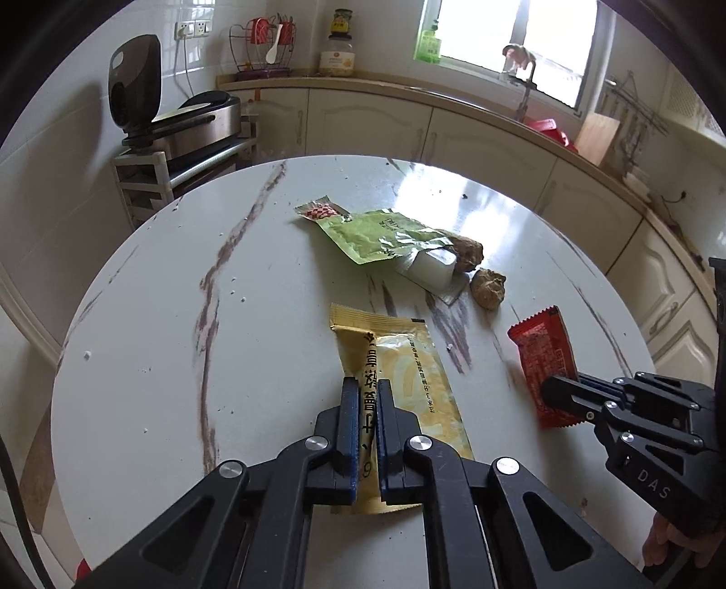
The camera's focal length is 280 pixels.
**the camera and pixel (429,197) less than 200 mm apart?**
no

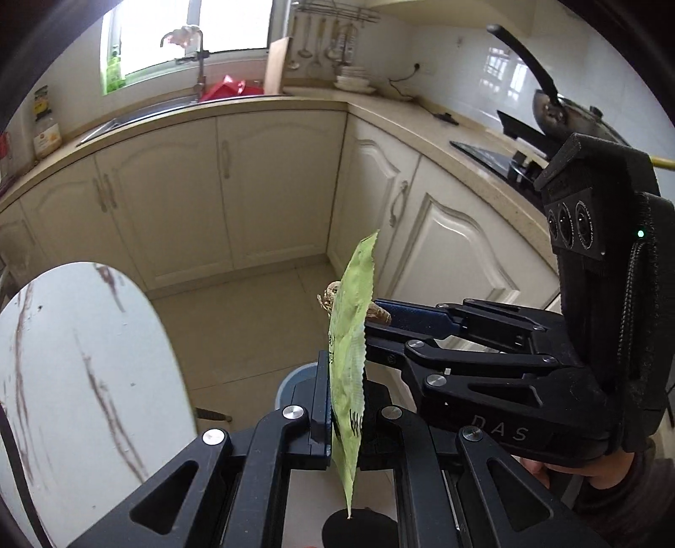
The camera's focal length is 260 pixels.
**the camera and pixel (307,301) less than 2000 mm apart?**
yes

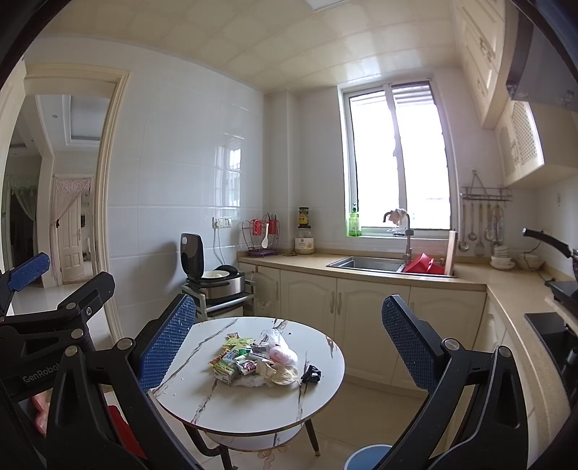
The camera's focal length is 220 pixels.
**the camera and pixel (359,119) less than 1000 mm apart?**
no

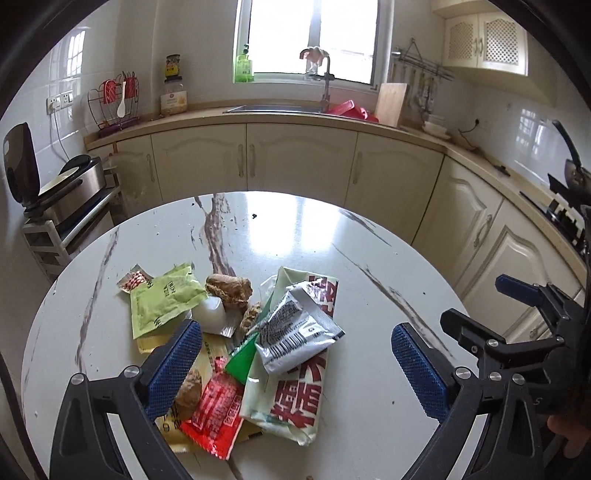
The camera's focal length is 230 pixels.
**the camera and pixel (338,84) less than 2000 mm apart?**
yes

